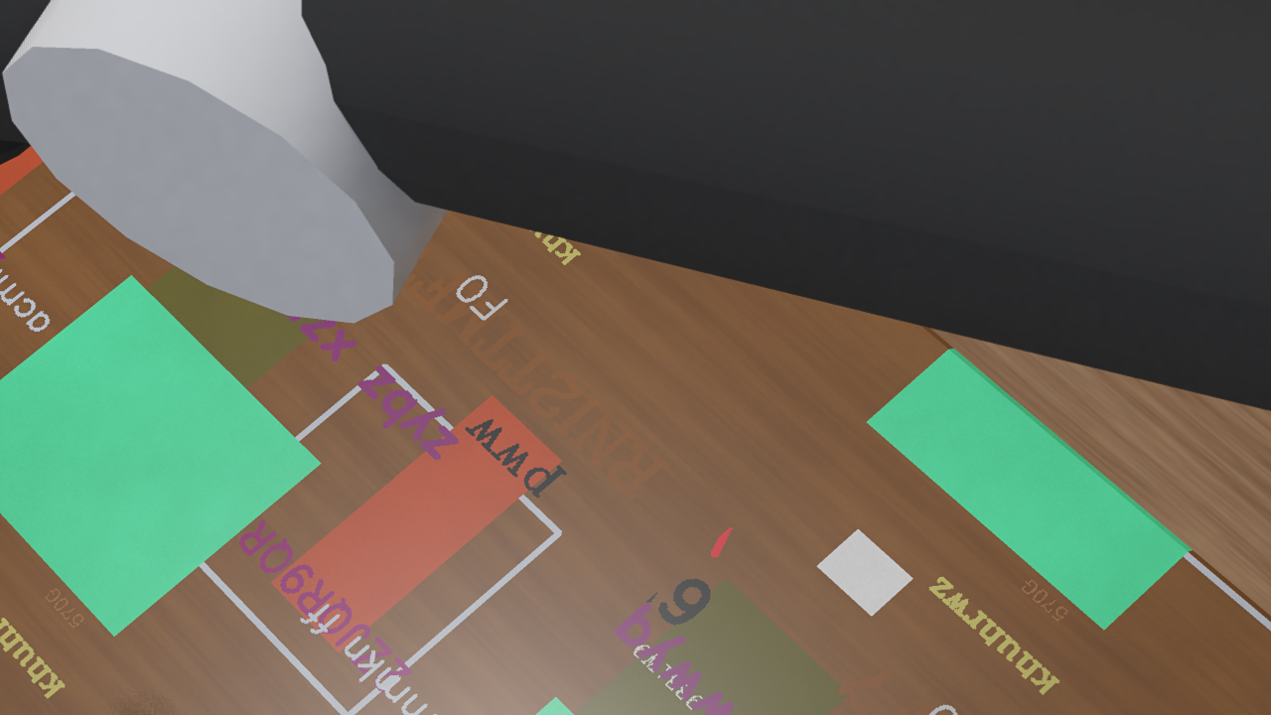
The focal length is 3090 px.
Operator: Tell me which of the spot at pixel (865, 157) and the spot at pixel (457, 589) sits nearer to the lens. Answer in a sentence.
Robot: The spot at pixel (865, 157) is closer to the camera.
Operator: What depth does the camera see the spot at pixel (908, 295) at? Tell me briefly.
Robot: Somewhere near 0.422 metres.
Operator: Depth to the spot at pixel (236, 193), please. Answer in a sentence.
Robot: The depth is 0.509 metres.
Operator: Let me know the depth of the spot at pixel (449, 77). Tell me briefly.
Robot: Around 0.469 metres.
